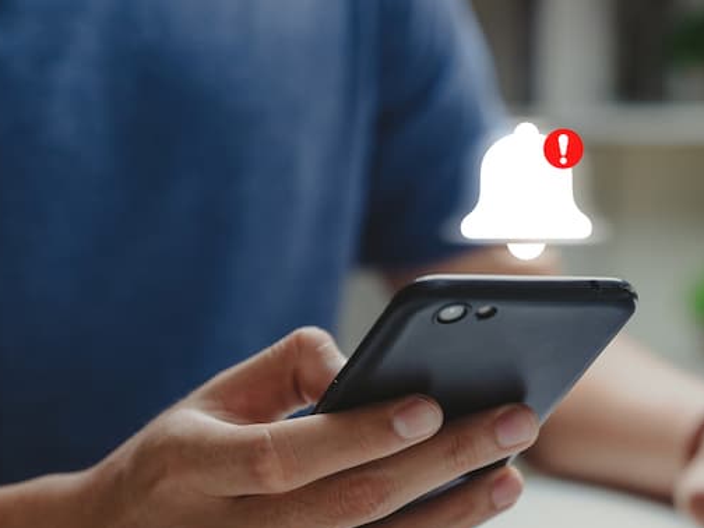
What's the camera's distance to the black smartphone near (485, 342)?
60 cm
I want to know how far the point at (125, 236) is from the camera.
99 cm
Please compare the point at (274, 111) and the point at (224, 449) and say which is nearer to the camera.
the point at (224, 449)
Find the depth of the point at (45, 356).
95 cm
